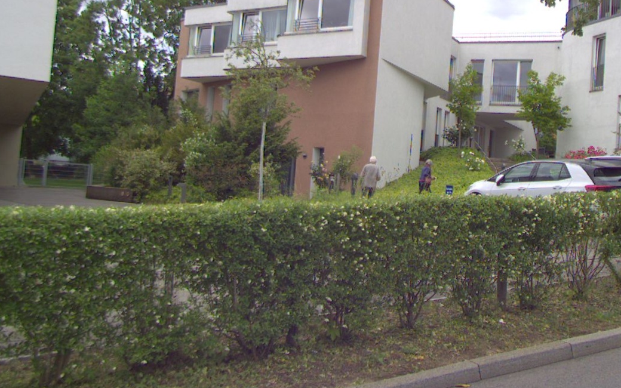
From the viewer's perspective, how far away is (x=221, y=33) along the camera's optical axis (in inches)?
1285

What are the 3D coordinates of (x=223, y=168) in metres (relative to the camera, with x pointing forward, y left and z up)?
(19.09, 2.79, 0.82)

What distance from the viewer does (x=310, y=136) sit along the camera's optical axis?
24664 mm

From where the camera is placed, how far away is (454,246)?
5.28 meters

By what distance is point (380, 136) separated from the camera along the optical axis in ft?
74.9

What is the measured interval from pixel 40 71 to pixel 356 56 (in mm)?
13324

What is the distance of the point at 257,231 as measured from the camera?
14.5 ft

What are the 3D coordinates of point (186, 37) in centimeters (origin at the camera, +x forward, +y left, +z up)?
(3119, 656, 798)

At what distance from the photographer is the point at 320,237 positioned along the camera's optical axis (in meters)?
4.58

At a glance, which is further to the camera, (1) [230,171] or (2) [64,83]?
(2) [64,83]

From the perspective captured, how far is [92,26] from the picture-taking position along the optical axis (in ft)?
144

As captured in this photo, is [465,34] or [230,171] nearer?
[230,171]

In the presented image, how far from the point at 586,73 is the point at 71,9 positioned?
3860cm

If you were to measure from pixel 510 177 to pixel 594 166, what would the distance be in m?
1.95

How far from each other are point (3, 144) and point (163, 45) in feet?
71.0

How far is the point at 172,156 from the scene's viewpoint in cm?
2289

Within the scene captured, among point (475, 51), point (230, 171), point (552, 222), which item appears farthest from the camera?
point (475, 51)

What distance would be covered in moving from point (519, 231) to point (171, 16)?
136ft

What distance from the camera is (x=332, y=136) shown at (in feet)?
77.5

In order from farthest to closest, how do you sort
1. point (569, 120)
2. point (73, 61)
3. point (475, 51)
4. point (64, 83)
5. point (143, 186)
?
point (64, 83) → point (73, 61) → point (475, 51) → point (569, 120) → point (143, 186)

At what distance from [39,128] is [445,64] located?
3190 centimetres

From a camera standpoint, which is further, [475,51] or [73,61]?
[73,61]

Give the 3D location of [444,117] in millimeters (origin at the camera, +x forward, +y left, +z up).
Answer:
(34020, -7897, 4294)
